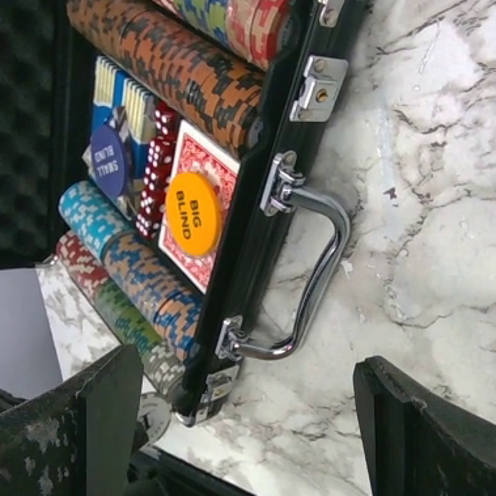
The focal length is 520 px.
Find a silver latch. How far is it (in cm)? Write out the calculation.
Pixel: (325, 73)
Edge pixels: (309, 120), (329, 58)
Span in pixels = sqrt((329 - 309)**2 + (120 - 58)**2) = 65 px
Real span ~ 2.7 cm
Depth = focal length * real span / span in pixels = 520 * 2.7 / 65 = 21.6 cm
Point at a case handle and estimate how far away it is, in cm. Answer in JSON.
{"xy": [284, 194], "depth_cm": 24.3}
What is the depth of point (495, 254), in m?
0.209
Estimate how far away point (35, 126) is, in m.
0.383
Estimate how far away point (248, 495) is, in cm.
40.1
